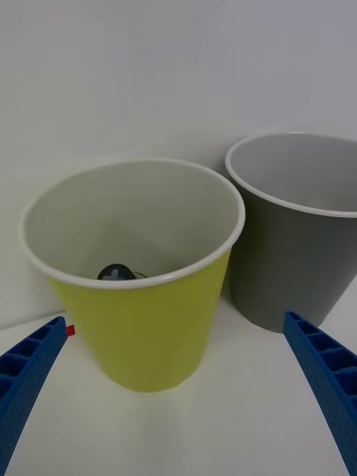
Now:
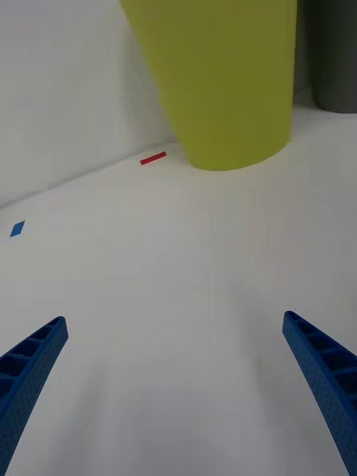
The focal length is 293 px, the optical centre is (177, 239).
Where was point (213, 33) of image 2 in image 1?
[136, 326]
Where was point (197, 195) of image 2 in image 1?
[101, 434]
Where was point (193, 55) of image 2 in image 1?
[111, 333]
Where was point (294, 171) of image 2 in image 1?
[204, 418]
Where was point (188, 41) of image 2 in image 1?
[108, 325]
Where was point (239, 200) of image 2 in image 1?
[145, 461]
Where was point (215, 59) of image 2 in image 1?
[136, 338]
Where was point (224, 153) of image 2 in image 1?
[136, 382]
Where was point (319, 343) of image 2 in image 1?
on the gripper
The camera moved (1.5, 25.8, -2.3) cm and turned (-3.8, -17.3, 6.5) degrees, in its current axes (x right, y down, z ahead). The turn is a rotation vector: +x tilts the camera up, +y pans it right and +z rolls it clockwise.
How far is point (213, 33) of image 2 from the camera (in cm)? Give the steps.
Match in image 1: (136, 326)
Lens distortion: small
With the camera's turn undone = (136, 326) rotated by (3.8, 17.3, -6.5) degrees = (234, 305)
Shift in y = 305 - 33 = 272 px
Pixels from centre = 305 - 239 = 66 px
Depth = (focal length * move down - pixels from centre * move ahead) / shift = (293 * 25.8 - 66 * (-2.3)) / 272 = (7559.4 - (-151.8)) / 272 = 7711.2 / 272 = 28.3 cm
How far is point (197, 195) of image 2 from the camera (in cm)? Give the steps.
Match in image 1: (101, 434)
Lens distortion: small
With the camera's turn undone = (101, 434) rotated by (3.8, 17.3, -6.5) degrees = (212, 406)
Shift in y = 406 - 195 = 211 px
Pixels from centre = 406 - 239 = 167 px
Depth = (focal length * move down - pixels from centre * move ahead) / shift = (293 * 25.8 - 167 * (-2.3)) / 211 = (7559.4 - (-384.1)) / 211 = 7943.5 / 211 = 37.6 cm
